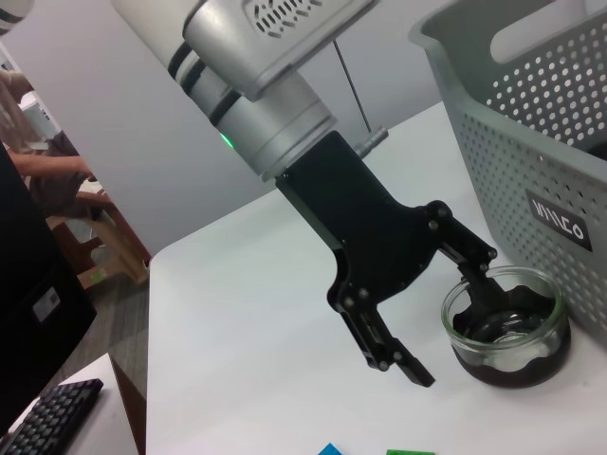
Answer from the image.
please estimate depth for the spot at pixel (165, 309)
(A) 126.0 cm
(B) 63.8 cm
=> B
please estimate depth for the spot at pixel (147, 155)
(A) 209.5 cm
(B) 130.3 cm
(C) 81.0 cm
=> C
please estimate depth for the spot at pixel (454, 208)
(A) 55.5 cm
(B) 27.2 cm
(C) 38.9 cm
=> A
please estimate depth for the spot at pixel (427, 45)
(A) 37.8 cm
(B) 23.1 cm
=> A
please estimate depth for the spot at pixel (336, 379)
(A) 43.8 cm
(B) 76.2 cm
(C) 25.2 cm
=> A
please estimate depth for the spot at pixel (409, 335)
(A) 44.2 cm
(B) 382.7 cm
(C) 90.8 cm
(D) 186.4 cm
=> A
